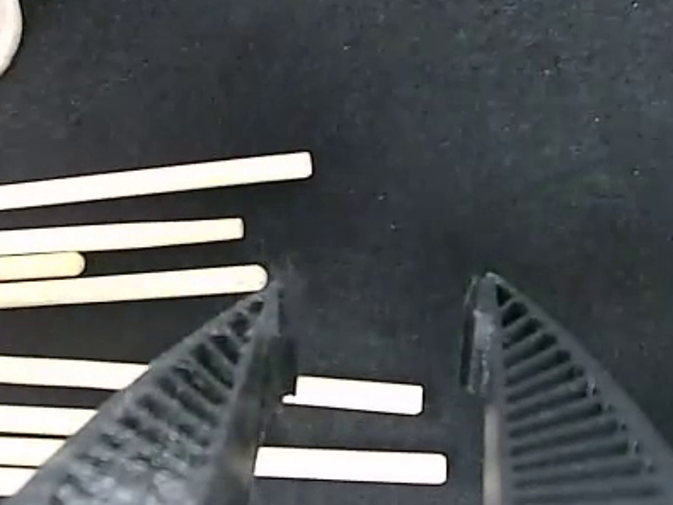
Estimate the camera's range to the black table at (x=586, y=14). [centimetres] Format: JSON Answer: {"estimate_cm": 17.0}
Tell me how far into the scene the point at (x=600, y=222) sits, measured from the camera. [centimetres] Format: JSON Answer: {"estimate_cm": 16.1}
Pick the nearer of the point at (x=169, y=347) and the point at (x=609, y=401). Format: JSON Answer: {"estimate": "point at (x=609, y=401)"}
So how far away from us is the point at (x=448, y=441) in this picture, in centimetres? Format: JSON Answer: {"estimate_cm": 15.9}
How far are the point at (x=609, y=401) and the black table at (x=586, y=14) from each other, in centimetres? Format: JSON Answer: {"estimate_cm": 10.2}
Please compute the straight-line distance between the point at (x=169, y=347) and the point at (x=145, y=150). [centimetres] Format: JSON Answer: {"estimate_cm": 4.7}
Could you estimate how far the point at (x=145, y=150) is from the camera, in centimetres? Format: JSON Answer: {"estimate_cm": 18.3}
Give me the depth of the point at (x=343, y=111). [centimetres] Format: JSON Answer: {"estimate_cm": 17.6}
